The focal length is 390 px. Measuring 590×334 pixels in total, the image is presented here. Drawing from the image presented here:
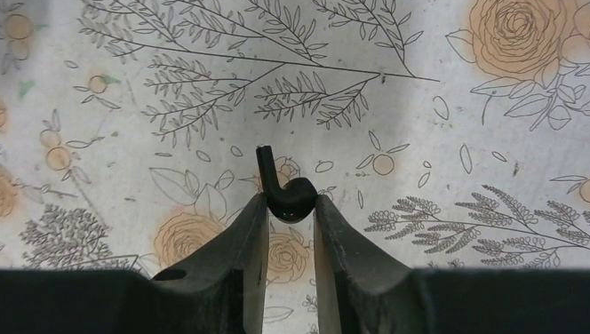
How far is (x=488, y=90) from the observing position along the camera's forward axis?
0.16 meters

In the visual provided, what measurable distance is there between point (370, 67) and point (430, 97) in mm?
28

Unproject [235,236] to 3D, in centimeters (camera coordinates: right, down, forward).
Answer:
(-1.5, 1.8, 10.0)

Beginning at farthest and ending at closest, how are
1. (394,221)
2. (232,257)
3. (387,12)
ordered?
1. (394,221)
2. (387,12)
3. (232,257)

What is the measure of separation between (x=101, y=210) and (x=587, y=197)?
220mm

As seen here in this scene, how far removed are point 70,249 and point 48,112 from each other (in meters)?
0.07

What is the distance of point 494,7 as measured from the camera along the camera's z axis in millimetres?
149

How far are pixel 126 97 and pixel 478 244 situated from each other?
0.17 meters

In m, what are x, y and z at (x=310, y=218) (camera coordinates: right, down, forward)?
(0.007, 0.023, 0.177)

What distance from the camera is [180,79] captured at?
0.17 meters

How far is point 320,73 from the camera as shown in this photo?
0.16 meters

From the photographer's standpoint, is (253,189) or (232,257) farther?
(253,189)

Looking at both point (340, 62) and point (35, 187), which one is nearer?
point (340, 62)

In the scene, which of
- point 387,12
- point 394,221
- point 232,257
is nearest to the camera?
point 232,257

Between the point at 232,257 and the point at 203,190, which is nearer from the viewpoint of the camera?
the point at 232,257

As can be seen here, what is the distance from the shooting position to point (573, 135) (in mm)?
158

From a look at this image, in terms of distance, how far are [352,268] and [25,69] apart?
177 mm

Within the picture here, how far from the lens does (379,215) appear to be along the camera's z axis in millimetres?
174

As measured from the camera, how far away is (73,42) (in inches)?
6.59

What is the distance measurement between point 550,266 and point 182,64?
0.612 feet

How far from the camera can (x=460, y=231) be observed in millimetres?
172

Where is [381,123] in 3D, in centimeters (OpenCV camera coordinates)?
(3.7, -1.9, 16.4)

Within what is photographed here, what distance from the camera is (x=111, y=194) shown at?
183 millimetres
